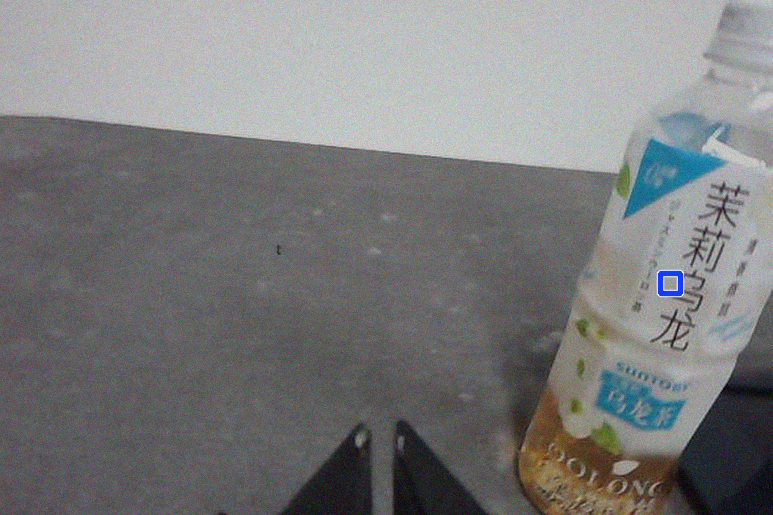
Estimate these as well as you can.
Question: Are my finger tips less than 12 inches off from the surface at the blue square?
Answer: Yes.

